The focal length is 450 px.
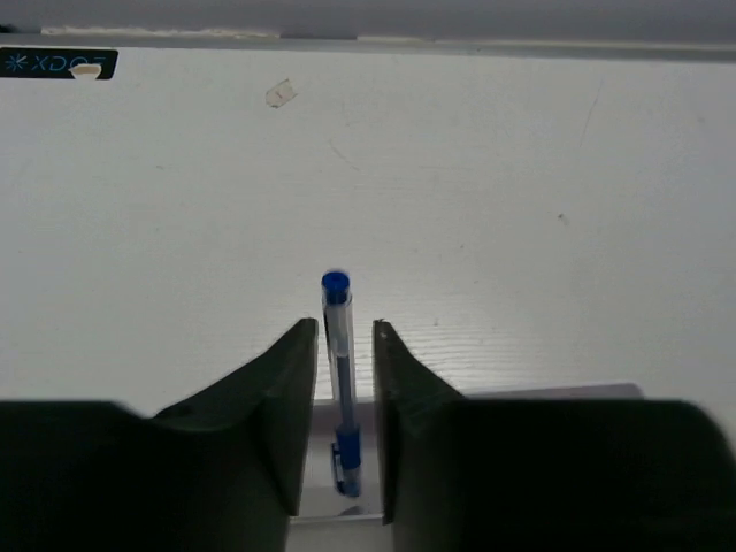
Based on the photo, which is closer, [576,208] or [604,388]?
[604,388]

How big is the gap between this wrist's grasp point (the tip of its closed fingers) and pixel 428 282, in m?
0.208

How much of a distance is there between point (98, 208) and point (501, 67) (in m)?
0.376

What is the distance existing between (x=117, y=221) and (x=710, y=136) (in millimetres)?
514

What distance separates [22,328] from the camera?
0.331m

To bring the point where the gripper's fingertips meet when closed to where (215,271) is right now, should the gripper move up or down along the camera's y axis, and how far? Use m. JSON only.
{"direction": "up", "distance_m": 0.023}

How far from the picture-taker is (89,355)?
1.068ft

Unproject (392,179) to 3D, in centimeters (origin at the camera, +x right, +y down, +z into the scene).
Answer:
(2.8, -8.4, 37.7)

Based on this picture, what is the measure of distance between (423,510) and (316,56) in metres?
0.433

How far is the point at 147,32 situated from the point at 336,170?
0.794ft

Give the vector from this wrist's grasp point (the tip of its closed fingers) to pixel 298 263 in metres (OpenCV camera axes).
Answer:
(-0.042, -0.029, 0.202)

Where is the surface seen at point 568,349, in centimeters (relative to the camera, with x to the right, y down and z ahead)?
(15.5, 5.1, 33.3)

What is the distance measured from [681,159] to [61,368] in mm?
528

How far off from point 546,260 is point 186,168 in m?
0.304

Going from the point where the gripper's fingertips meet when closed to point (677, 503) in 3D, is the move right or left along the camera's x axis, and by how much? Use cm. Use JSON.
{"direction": "right", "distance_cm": 2.7}

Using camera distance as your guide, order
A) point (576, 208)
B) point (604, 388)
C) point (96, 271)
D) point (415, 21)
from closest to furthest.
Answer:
point (604, 388)
point (96, 271)
point (576, 208)
point (415, 21)

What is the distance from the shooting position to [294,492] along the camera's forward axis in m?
0.112

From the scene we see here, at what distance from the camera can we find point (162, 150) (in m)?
0.383

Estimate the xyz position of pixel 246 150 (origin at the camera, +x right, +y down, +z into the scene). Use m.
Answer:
(-0.096, -0.111, 0.384)

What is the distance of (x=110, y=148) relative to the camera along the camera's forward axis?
38.2cm

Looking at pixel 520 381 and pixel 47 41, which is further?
pixel 47 41

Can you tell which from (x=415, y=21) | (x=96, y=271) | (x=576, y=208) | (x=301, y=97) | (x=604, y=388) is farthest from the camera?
(x=415, y=21)

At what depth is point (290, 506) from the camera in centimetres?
10.6

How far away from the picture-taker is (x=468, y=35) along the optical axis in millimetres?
440

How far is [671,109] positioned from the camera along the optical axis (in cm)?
40.5

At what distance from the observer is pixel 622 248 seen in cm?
36.0

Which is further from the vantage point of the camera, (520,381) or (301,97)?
(301,97)
